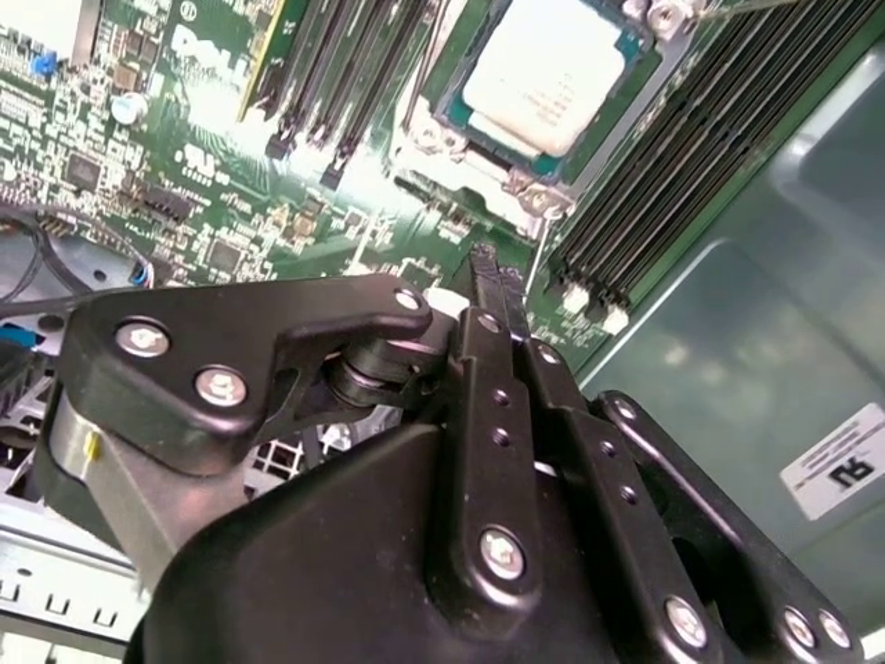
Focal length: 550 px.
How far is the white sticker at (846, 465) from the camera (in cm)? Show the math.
True size ≈ 1.5 cm
Endpoints: (825, 438), (863, 487)
Apparent size = sqrt((863 - 825)^2 + (487 - 438)^2) = 62 px
Distance from the camera = focal length * true size / apparent size = 550 * 1.5 / 62 = 13.3 cm
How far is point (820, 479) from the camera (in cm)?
13.8
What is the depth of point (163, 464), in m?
0.068
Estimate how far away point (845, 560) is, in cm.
12.3
